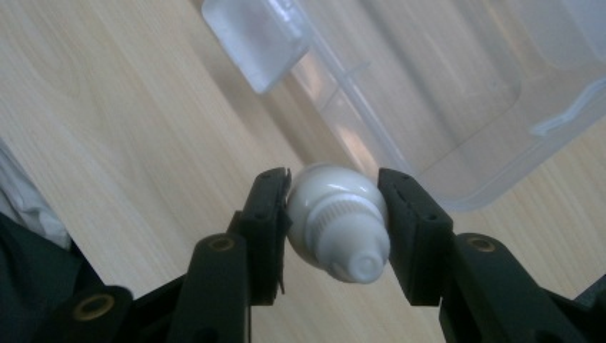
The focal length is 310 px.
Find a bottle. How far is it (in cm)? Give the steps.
Position in the image: (336, 223)
Edge pixels: (290, 223), (386, 223)
Apparent size = 386 - 290 = 96 px
Physical size: about 2.6 cm
Depth = focal length * physical size / apparent size = 310 * 2.6 / 96 = 8.4 cm
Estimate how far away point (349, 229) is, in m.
0.07
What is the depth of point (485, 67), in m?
0.28
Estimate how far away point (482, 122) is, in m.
0.28
